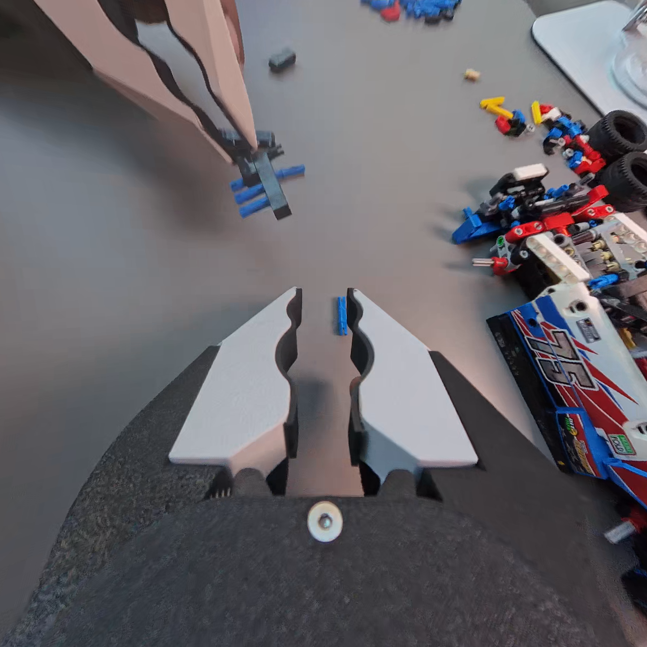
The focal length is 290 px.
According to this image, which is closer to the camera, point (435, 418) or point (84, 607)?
point (84, 607)

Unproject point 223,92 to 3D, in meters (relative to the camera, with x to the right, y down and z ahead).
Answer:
(-0.045, -0.104, 0.129)

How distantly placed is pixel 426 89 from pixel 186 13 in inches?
8.08

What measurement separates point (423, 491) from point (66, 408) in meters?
0.169

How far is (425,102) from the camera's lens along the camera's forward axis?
0.782 feet

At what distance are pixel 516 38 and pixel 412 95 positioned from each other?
15.5cm

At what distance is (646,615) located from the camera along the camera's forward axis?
0.492ft

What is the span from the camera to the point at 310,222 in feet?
0.634

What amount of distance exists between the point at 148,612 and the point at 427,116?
306 millimetres

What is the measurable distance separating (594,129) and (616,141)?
24 millimetres

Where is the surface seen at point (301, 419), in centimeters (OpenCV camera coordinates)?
(-1.1, 5.2, 15.9)

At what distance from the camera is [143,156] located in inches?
7.39

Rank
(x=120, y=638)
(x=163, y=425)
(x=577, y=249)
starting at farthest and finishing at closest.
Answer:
(x=577, y=249)
(x=163, y=425)
(x=120, y=638)

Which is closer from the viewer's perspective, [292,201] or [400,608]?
[400,608]

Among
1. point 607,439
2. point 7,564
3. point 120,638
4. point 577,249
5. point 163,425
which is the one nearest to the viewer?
point 120,638

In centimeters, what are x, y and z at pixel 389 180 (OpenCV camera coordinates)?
(5.0, -10.6, 21.2)

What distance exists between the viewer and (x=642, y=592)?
14.8cm

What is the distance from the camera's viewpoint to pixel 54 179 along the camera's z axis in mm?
175

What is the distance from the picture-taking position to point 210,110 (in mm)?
204

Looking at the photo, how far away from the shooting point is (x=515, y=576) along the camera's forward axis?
0.044 metres

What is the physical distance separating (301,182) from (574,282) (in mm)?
177

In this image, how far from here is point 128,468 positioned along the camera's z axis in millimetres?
62

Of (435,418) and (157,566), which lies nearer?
(157,566)
